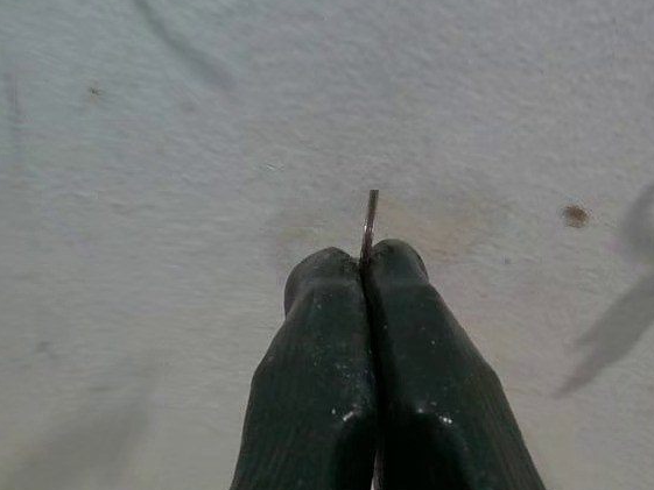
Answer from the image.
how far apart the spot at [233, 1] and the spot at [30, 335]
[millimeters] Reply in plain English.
Close to 156 mm.
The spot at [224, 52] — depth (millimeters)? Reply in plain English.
126 mm, roughly.
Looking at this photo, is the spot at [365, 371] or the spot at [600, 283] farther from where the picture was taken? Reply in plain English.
The spot at [600, 283] is further away.
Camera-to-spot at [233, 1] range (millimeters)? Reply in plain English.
I'd estimate 120 mm.
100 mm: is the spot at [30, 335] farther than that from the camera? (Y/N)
Y
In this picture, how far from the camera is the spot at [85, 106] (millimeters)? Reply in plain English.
About 137 mm from the camera.
